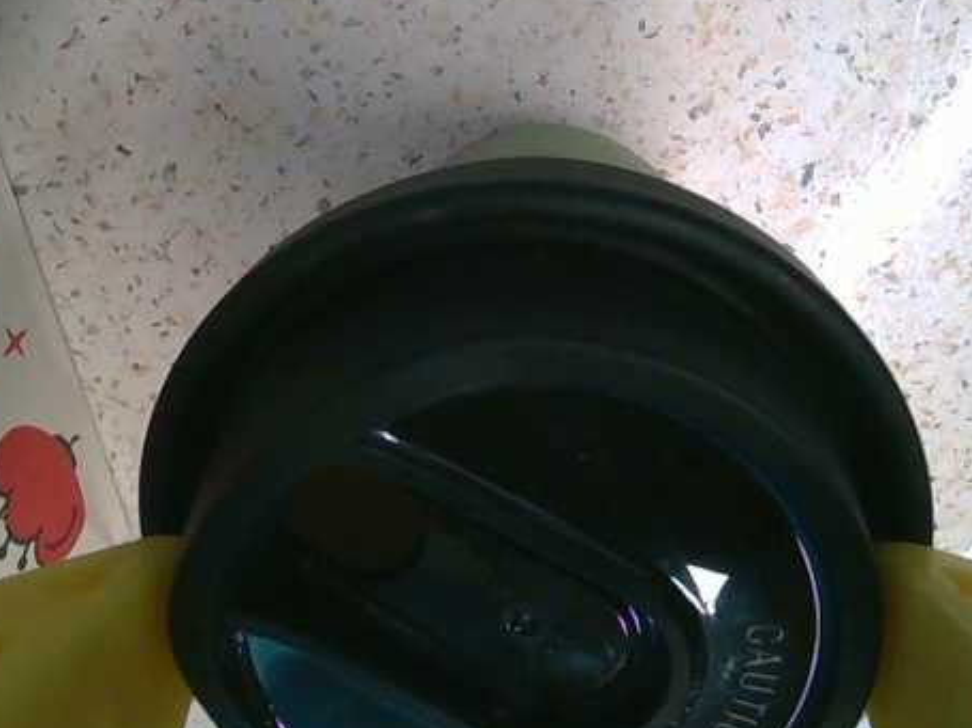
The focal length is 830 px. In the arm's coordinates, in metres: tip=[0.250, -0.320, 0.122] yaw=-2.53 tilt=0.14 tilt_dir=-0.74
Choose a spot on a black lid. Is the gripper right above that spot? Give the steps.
Black lid: at (537, 492)
Going straight down, the gripper lands at: (525, 581)
Gap right in the image ≈ 0.001 m
Gap up in the image ≈ 0.019 m
Image right, in the arm's axes = (cos(yaw), sin(yaw)) = (cos(-2.53), sin(-2.53)) = (-0.819, -0.574)
Image up, in the arm's axes = (-sin(yaw), cos(yaw)) = (0.574, -0.819)
Move = gap right × image right + gap up × image up = 0.001 × (-0.819, -0.574) + 0.019 × (0.574, -0.819) = (0.010, -0.016) m
Goal = tip + move = (0.250, -0.320) + (0.010, -0.016) = (0.260, -0.336) m
Length of the move = √(0.010² + (-0.016)²) = 0.019 m
Lined up (within 0.02 m)? 0.019 < 0.02, so yes
